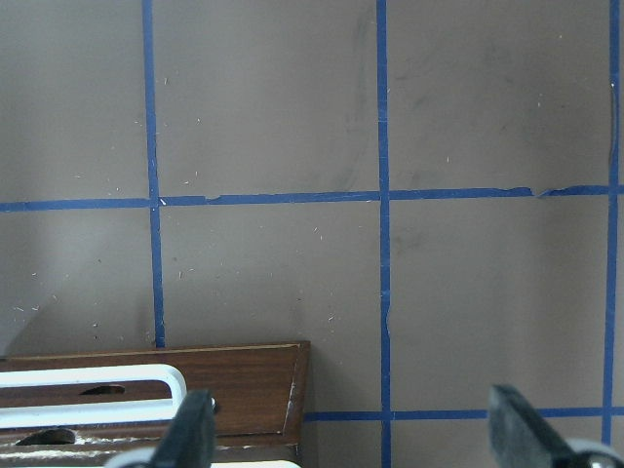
> how do i move the hand so it points straight at the white handle at [146, 409], left/right and up/down
Left by 14.8 centimetres; down by 10.3 centimetres
